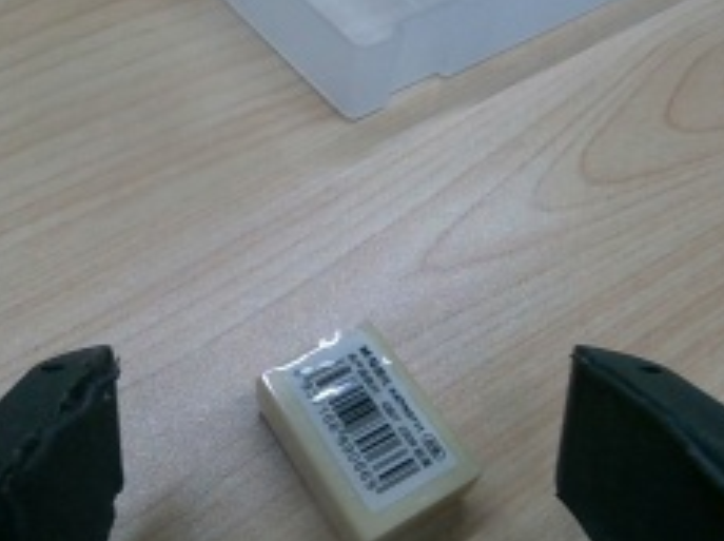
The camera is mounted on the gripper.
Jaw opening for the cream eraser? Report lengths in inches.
0.9 in
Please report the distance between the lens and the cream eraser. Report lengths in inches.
4.2 in
